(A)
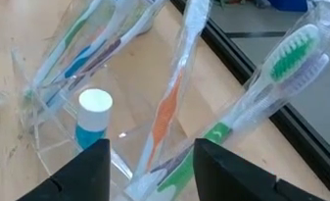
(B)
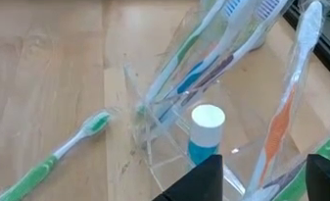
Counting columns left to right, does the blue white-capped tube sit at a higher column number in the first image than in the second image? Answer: No.
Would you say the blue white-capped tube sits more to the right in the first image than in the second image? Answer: No.
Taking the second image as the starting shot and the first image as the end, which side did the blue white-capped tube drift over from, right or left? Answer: Right.
